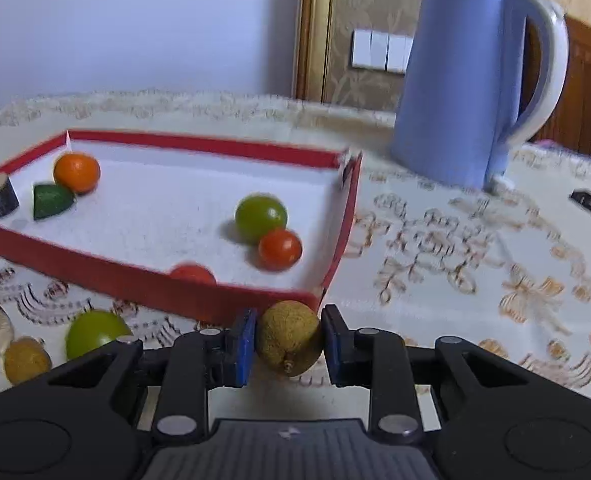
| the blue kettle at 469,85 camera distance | 0.325m. |
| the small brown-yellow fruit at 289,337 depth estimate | 0.128m. |
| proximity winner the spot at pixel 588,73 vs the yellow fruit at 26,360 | The yellow fruit at 26,360. |
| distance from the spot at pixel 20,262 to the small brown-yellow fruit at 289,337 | 0.201m. |
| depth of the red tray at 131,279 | 0.183m. |
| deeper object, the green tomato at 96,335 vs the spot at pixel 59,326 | The spot at pixel 59,326. |
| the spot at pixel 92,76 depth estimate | 0.869m. |
